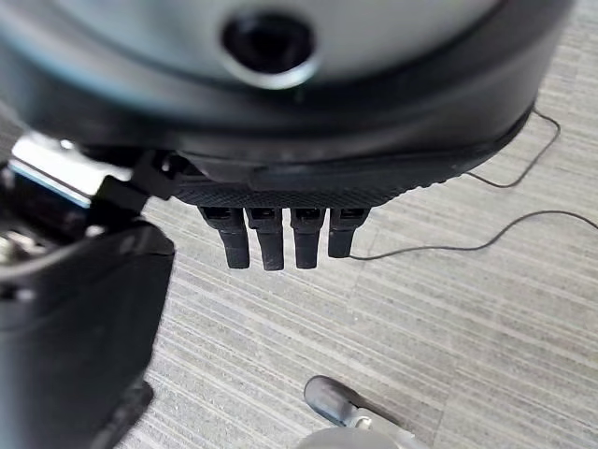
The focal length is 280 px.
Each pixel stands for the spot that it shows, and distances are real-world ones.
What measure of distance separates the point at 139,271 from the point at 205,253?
0.707m

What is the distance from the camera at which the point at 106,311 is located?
9.3cm

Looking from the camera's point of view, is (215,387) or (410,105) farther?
(215,387)

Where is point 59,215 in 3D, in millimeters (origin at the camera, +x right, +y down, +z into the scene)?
(-48, -4, 57)

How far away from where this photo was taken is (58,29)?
1.40 inches

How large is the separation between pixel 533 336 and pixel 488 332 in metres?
0.081

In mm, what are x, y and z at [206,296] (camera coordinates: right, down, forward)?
(-236, 160, 724)

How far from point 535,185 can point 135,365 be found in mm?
891

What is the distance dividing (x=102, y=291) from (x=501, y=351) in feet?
2.279

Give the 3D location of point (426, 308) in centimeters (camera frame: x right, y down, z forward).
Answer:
(27.5, 15.8, 60.8)

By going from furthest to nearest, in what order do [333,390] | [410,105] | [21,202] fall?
[333,390]
[21,202]
[410,105]

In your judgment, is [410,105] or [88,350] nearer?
[410,105]

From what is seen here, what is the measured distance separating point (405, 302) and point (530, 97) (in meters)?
0.612

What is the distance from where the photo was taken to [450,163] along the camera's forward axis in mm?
60

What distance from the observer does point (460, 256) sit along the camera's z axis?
0.620 m

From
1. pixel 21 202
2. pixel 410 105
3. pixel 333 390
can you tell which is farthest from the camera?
pixel 333 390

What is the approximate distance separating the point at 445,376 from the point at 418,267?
0.731 ft

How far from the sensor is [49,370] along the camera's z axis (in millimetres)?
88

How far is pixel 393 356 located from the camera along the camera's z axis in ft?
1.960

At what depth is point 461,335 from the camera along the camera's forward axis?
0.583 meters

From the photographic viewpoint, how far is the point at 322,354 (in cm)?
62.4

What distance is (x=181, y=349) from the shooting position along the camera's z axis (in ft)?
2.315

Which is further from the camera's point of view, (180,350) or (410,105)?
(180,350)
